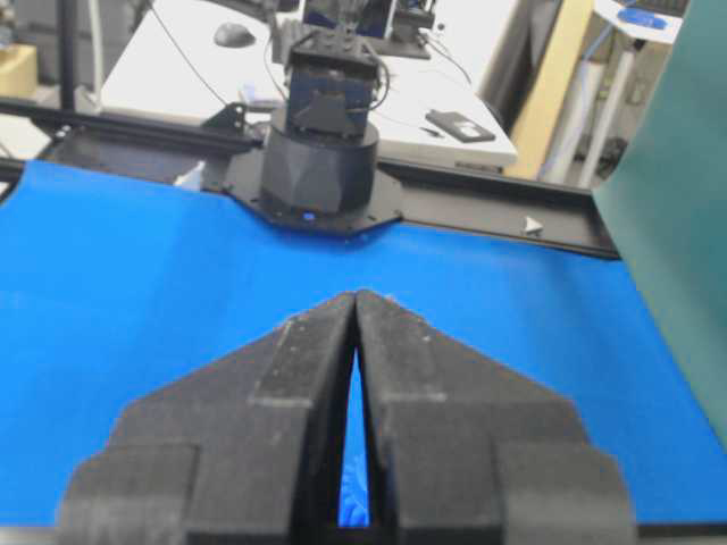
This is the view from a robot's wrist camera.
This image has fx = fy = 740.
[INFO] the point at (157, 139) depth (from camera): 80.5cm
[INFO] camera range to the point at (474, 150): 109.7cm
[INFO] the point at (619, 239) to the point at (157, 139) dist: 49.7cm
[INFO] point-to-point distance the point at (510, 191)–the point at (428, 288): 25.6cm
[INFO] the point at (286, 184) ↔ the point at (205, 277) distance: 12.9cm
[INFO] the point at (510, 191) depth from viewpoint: 83.0cm
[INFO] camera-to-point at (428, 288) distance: 62.6cm
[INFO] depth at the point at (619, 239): 72.9cm
